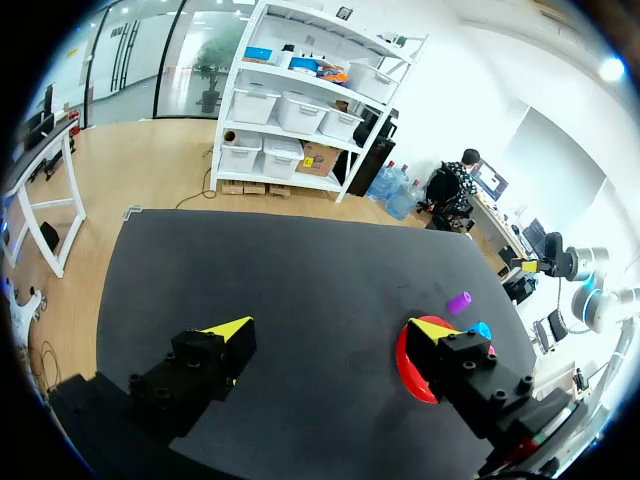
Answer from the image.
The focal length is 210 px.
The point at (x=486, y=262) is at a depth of 30.0 inches.
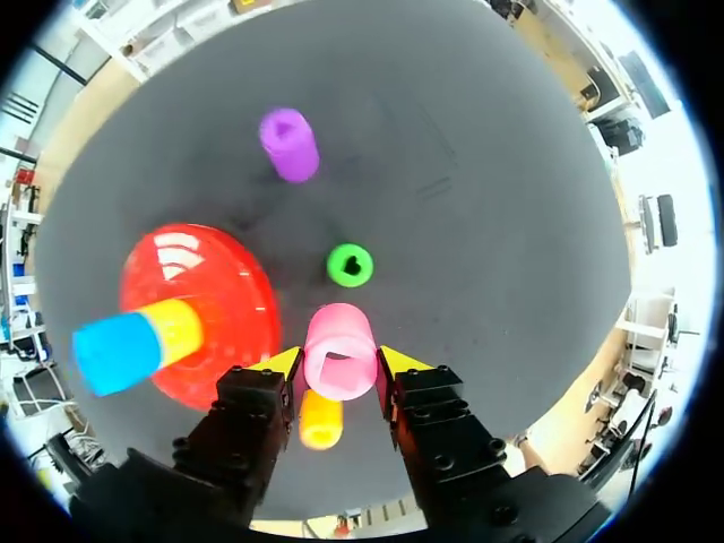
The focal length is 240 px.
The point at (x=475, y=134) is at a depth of 7.6 inches.
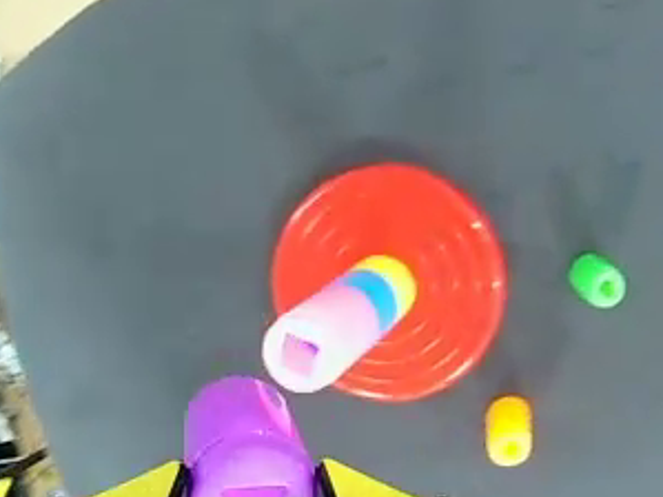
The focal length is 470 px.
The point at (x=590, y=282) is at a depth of 10.1 inches.
